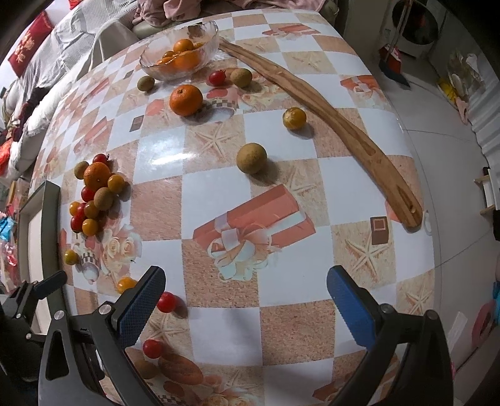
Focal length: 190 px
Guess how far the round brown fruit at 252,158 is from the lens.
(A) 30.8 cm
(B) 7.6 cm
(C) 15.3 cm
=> (C) 15.3 cm
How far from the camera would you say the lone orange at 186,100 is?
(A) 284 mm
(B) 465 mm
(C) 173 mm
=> (C) 173 mm
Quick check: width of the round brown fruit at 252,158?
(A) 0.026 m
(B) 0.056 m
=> (A) 0.026 m
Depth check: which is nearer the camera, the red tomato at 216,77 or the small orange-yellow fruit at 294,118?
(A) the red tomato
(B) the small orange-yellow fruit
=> (B) the small orange-yellow fruit
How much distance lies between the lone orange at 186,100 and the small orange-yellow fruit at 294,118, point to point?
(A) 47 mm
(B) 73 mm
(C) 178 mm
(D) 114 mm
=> (D) 114 mm
